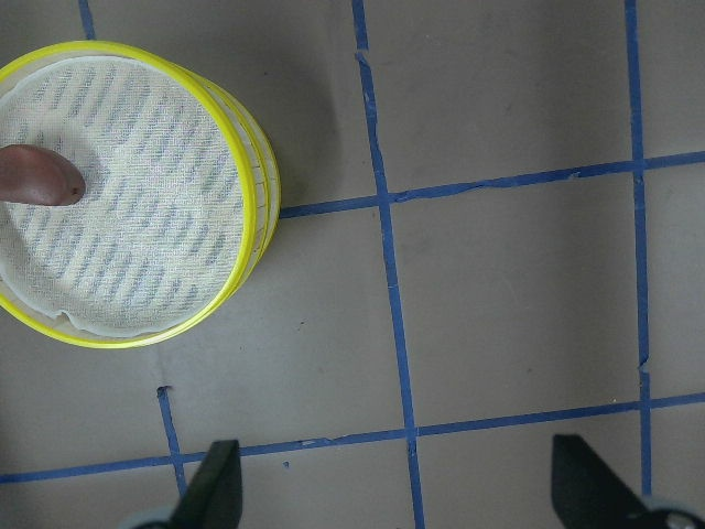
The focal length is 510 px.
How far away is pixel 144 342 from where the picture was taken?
14.19 inches

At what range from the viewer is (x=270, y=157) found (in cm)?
45.3

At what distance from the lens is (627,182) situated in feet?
1.550

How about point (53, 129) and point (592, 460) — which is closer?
point (592, 460)

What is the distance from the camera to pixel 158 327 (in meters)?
0.390

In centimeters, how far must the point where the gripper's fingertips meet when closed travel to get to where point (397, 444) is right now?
38.7

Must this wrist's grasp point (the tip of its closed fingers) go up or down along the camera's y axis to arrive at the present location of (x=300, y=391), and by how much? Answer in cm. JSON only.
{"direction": "down", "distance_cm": 7.0}

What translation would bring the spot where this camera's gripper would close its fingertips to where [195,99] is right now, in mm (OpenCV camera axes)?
(-129, -179, 217)

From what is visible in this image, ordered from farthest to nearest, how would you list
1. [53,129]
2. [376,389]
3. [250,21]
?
[376,389] > [250,21] > [53,129]

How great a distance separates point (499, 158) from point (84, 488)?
0.542 metres

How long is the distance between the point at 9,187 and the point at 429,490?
466mm

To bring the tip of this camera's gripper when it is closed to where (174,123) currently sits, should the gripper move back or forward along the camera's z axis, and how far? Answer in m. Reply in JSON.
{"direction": "forward", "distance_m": 0.222}

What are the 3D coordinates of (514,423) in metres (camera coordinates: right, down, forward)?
(0.162, 0.161, 0.518)

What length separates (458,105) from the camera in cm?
46.3

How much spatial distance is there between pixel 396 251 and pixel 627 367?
257 millimetres

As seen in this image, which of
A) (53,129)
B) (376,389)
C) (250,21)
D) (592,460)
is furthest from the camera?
(376,389)

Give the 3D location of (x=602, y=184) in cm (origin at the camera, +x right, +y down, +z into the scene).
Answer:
(22.8, -7.4, 47.3)

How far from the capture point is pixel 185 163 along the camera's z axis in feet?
1.276

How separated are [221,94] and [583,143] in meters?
0.320

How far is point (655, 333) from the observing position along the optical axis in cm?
49.8

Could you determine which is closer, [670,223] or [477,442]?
[670,223]

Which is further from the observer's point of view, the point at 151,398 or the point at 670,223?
the point at 151,398

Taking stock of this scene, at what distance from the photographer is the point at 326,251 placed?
0.490m

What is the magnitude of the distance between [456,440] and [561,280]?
0.192 metres

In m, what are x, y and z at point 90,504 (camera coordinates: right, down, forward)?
(-0.282, 0.256, 0.544)

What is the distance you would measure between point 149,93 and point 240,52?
0.376 ft

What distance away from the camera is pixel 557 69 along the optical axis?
0.456 meters
